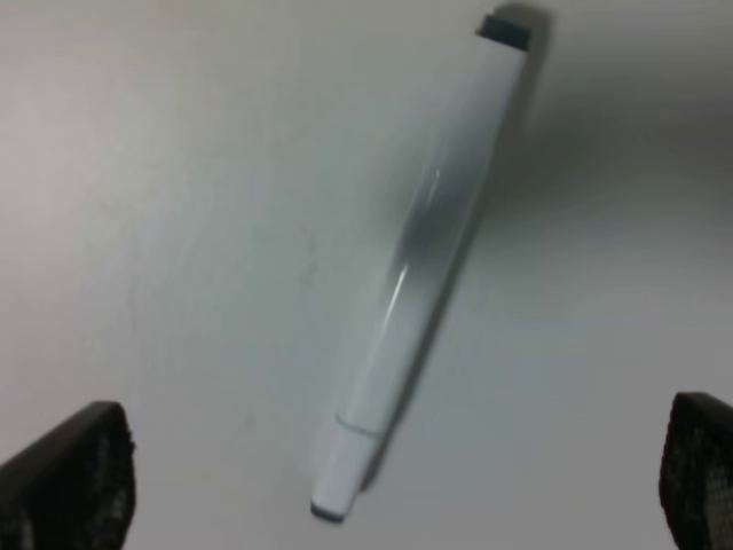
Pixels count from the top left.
In this photo, does the pen near (417, 264) lie less than 49cm from the point the shot was taken from?
=> Yes.
Say the depth of the point at (9, 392).
=> 23.1cm.
Say how far the point at (217, 406) is from the pen near (417, 264).
=> 8.1cm.
Tell me how far into the scene the point at (715, 109) sits, measured from the camera.
=> 18.2cm.
